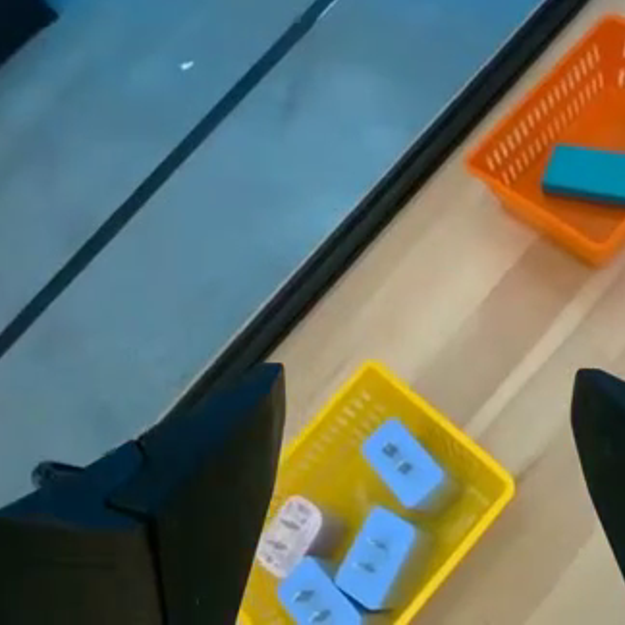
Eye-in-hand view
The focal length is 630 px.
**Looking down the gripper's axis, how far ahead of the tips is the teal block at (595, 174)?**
32.1 centimeters

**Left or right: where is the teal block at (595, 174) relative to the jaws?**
right

